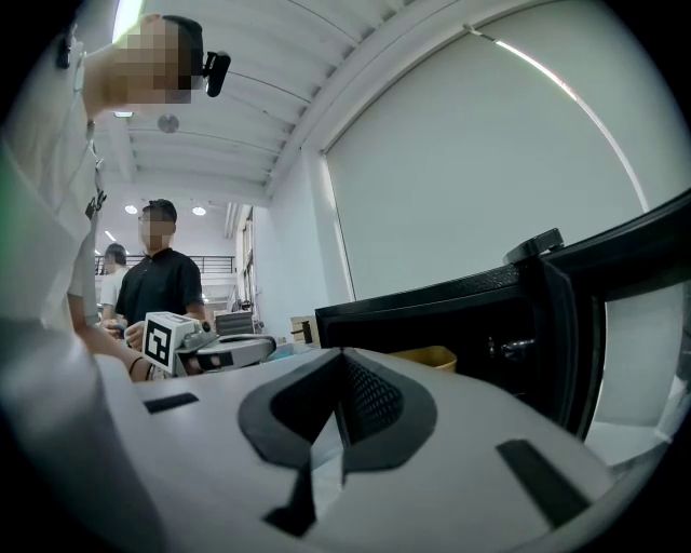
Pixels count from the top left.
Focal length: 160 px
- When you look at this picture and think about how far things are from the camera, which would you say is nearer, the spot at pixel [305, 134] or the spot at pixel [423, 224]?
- the spot at pixel [423, 224]
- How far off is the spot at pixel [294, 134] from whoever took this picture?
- 1.35 m
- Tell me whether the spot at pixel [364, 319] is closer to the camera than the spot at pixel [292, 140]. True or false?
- true
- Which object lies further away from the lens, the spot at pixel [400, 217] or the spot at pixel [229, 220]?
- the spot at pixel [229, 220]
